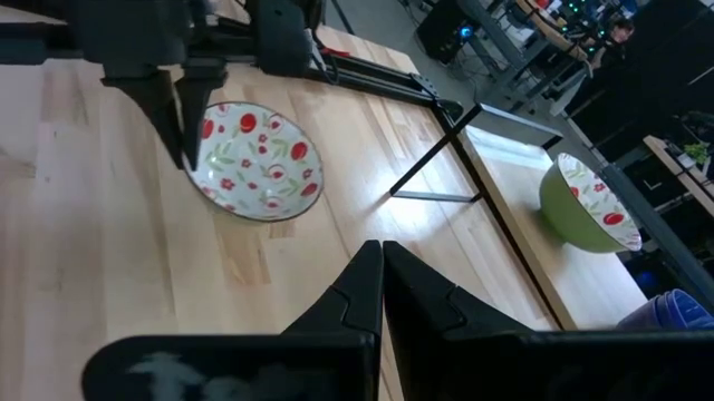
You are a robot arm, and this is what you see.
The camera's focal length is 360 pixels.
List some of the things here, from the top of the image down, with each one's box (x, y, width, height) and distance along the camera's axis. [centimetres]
- black metal frame: [306, 56, 257, 273], 65.7 cm
- green potted plant: [684, 143, 24, 22], 265.0 cm
- green floral bowl: [540, 154, 101, 99], 33.6 cm

